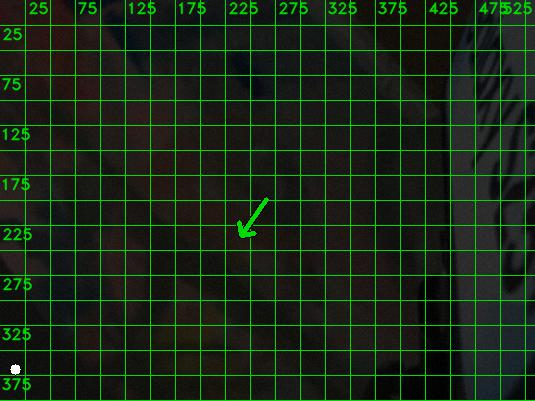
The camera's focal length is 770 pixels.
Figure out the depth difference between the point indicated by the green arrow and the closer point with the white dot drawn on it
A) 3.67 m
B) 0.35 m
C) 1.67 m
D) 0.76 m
D

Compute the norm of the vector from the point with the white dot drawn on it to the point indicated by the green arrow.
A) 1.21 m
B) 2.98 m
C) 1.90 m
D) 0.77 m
D

